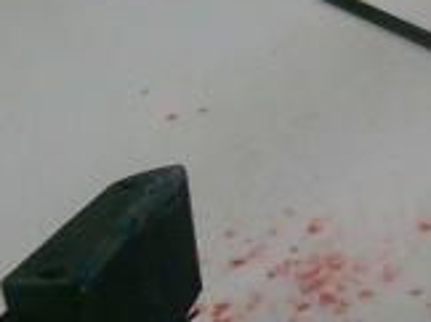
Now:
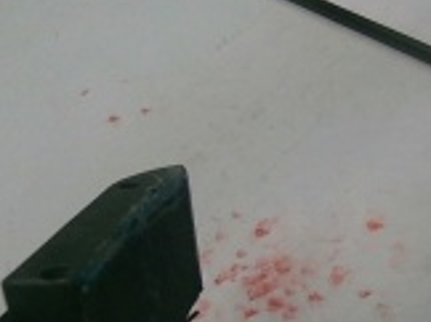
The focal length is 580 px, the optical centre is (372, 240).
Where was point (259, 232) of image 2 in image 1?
[312, 230]
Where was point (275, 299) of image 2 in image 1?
[327, 294]
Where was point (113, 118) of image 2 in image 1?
[171, 116]
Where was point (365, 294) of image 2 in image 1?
[416, 292]
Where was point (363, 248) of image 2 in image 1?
[414, 248]
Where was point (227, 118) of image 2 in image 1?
[282, 119]
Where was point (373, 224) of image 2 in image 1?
[425, 226]
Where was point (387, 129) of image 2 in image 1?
out of view
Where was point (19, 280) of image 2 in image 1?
on the gripper
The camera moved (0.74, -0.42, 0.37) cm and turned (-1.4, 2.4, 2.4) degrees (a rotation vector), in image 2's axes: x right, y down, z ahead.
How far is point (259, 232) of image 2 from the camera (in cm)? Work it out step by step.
Match in image 1: (312, 230)
Lens distortion: small
Without the rotation = (312, 230) rotated by (1.4, -2.4, -2.4) degrees = (287, 219)
Parallax in x = 287 - 259 = 28 px
Pixels from centre = 287 - 372 = -85 px
Depth = (focal length * move right - pixels from centre * move ahead) / parallax = (580 * 0.74 - (-85) * 0.37) / 28 = (429.2 - (-31.45)) / 28 = 460.65 / 28 = 16.5 cm
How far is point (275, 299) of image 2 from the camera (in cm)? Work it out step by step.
Match in image 1: (327, 294)
Lens distortion: small
Without the rotation = (327, 294) rotated by (1.4, -2.4, -2.4) degrees = (305, 282)
Parallax in x = 305 - 275 = 30 px
Pixels from centre = 305 - 372 = -67 px
Depth = (focal length * move right - pixels from centre * move ahead) / parallax = (580 * 0.74 - (-67) * 0.37) / 30 = (429.2 - (-24.79)) / 30 = 453.99 / 30 = 15.1 cm
